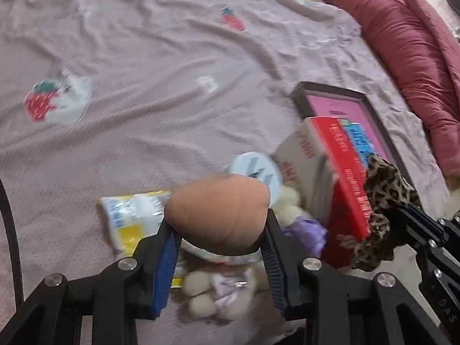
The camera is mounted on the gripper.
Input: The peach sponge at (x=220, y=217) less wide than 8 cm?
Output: Yep
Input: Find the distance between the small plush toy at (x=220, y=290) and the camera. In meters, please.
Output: 0.200 m
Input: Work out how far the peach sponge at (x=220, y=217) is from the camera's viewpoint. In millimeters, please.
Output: 99 mm
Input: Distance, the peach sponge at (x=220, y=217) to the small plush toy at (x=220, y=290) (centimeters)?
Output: 14.1 cm
